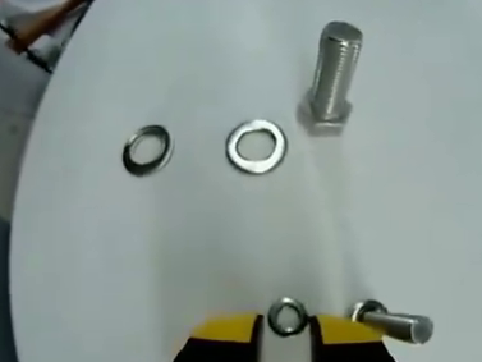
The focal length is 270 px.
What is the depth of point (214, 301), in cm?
12.5
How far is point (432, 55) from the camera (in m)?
0.193
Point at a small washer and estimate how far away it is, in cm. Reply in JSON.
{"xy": [256, 166], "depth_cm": 14.9}
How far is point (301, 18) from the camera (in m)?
0.204
